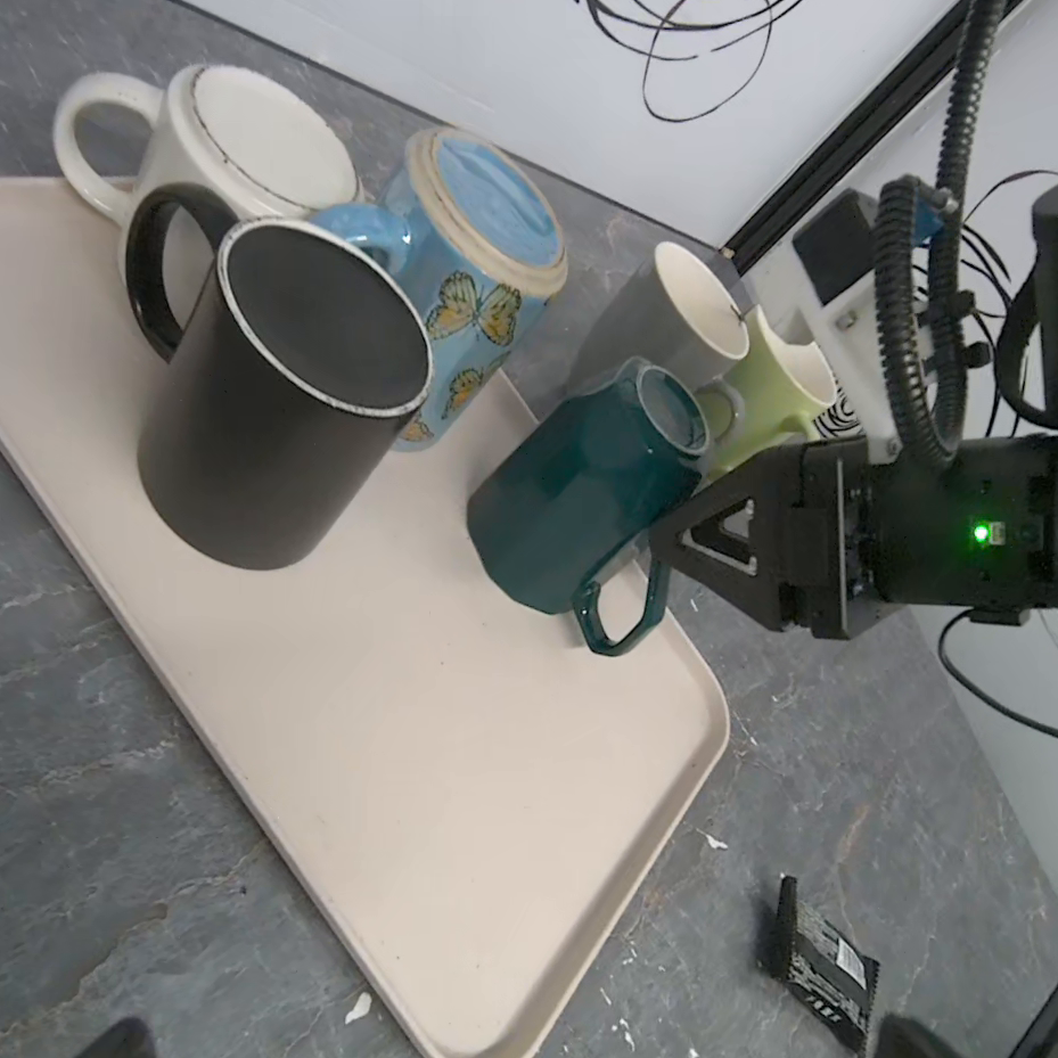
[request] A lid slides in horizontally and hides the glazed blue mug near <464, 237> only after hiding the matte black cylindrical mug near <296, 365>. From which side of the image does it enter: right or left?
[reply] Left.
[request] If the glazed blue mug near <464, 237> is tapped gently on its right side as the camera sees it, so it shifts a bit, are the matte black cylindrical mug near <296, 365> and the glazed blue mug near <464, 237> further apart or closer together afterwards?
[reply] Closer together.
